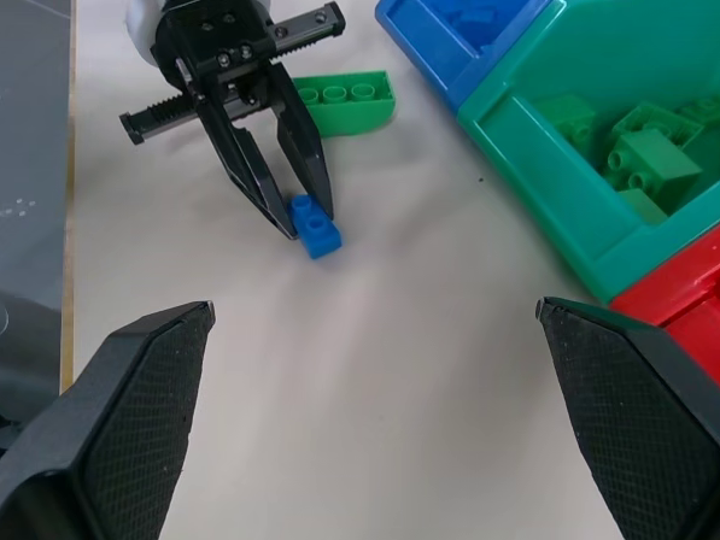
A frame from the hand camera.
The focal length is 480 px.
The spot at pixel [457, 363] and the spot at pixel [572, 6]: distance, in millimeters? Straight line: 157 millimeters.
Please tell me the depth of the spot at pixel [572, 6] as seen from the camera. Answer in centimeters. 20.1 centimeters.
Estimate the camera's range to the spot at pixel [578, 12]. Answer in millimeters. It's about 205 millimeters away.
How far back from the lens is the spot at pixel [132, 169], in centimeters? 26.9 centimeters.
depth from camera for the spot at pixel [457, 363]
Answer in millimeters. The camera is 193 millimeters from the spot at pixel [457, 363].
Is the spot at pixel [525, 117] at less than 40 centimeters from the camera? yes
